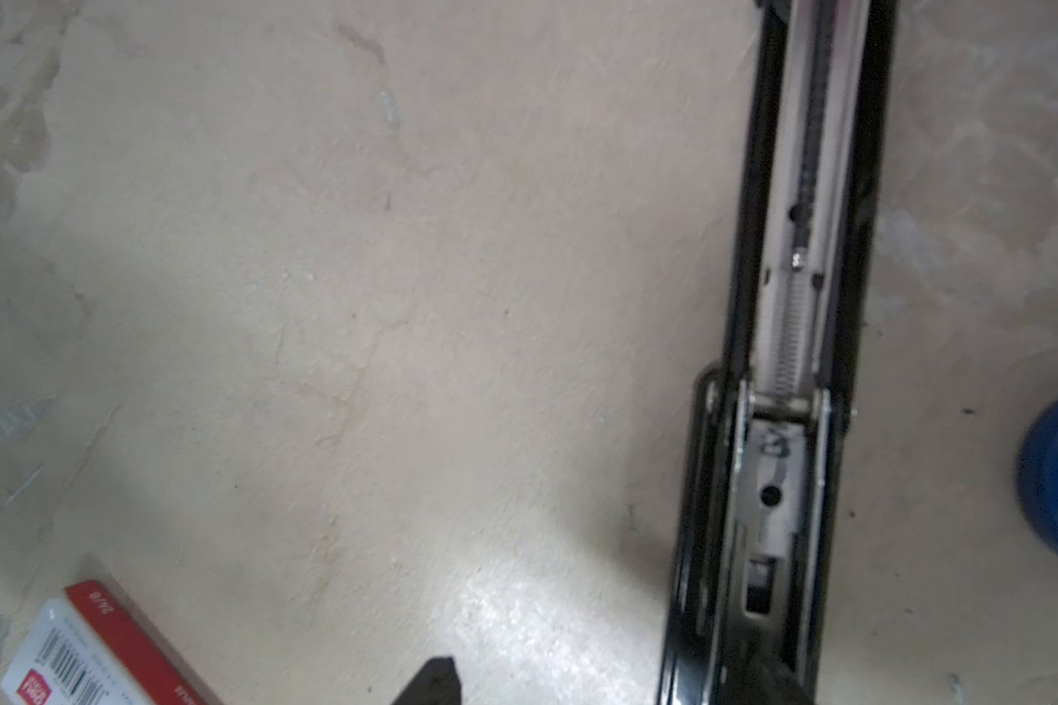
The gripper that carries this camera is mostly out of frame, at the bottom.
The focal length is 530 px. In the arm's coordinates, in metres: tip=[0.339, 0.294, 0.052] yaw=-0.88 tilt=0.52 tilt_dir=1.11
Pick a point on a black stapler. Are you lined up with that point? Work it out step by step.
Black stapler: at (809, 257)
Going straight down, the gripper lands at: (629, 613)
Offset right in the image ≈ 0.039 m
Offset up in the image ≈ 0.073 m
Image right, in the arm's axes = (cos(yaw), sin(yaw)) = (cos(-0.88), sin(-0.88)) = (0.637, -0.771)
Image up, in the arm's axes = (-sin(yaw), cos(yaw)) = (0.771, 0.637)
Move = offset right × image right + offset up × image up = 0.039 × (0.637, -0.771) + 0.073 × (0.771, 0.637) = (0.081, 0.016) m
Target = tip + move = (0.339, 0.294) + (0.081, 0.016) = (0.420, 0.310) m
Length of the move = √(0.081² + 0.016²) = 0.083 m
Lined up (within 0.02 m)? 0.083 ≥ 0.02, so no
